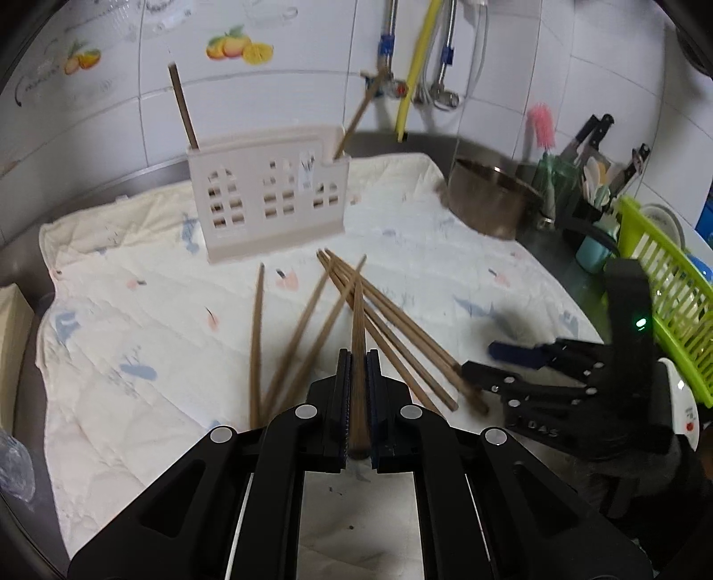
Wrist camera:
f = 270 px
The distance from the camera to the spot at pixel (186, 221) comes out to 13 inches.
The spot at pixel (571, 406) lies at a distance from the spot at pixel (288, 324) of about 10 inches.
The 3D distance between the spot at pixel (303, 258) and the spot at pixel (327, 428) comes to 11 inches.
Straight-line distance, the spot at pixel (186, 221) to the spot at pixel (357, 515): 16 inches.
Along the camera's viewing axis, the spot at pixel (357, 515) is 5 inches out.
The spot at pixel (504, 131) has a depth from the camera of 19 inches.
